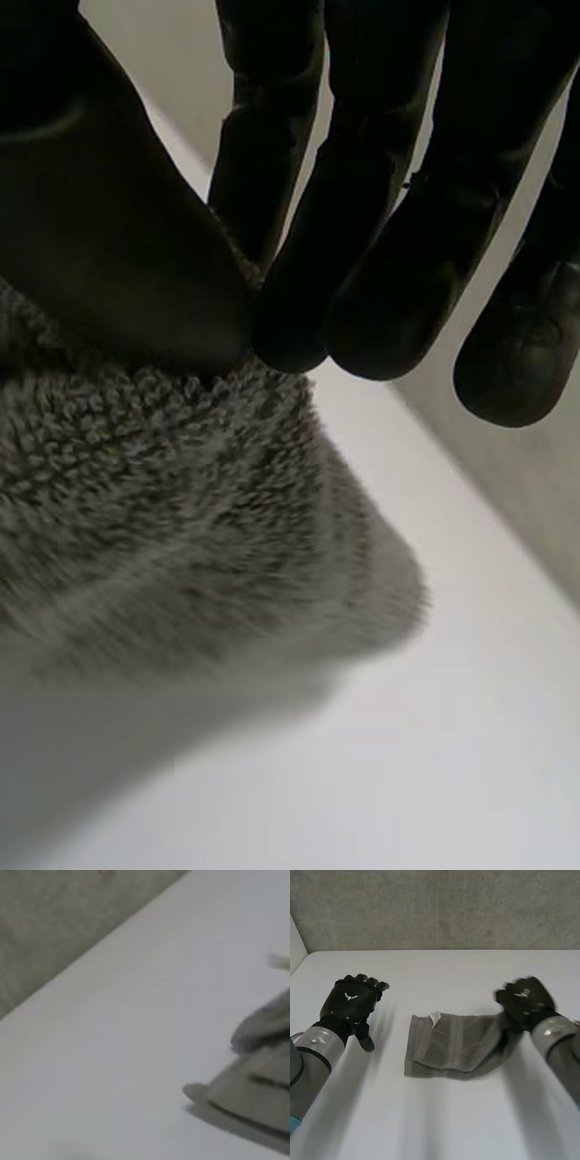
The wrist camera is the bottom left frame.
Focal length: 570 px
1. Can you see whether the spot at x=214, y=949 or the spot at x=84, y=1067 is farther from the camera?
spot at x=214, y=949
2. Can you see whether the spot at x=180, y=983 or the spot at x=92, y=1087 is farther from the camera?
spot at x=180, y=983
3. Can you see whether the spot at x=116, y=914 or the spot at x=111, y=1080 is farther from the camera?
spot at x=116, y=914
4. What distance separates the spot at x=26, y=1115 from the camera? I need it in m.
0.458
